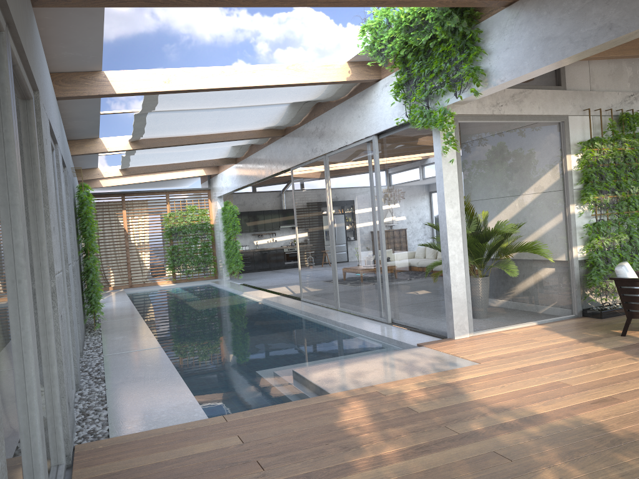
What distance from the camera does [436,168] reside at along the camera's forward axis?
21.6ft

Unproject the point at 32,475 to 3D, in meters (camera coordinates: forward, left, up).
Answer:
(2.43, 1.26, -1.04)

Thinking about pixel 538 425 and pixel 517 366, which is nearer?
pixel 538 425

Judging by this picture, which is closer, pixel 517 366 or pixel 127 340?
pixel 517 366

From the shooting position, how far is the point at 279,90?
7978mm

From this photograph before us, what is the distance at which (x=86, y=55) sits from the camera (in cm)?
571

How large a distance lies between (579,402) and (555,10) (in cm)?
325

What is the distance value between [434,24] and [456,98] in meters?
0.88

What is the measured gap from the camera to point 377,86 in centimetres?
772

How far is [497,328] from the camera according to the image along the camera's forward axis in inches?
268

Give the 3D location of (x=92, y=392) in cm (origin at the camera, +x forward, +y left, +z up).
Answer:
(543, 223, -150)

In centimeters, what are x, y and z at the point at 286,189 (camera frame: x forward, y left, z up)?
(2159, 130, 196)

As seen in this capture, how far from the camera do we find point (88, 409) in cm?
489

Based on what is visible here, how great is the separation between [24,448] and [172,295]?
13196 millimetres

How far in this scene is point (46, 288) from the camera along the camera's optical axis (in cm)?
357

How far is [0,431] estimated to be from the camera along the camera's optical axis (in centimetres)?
140

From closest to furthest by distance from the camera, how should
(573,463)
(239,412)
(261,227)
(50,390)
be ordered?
(573,463), (50,390), (239,412), (261,227)

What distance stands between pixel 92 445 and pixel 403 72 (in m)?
5.29

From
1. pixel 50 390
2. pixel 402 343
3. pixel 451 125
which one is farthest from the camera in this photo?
pixel 402 343

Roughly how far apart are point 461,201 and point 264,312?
5121 mm

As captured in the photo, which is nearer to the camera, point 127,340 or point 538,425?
point 538,425

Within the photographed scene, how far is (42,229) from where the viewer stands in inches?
140

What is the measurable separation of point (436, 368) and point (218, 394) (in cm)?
211
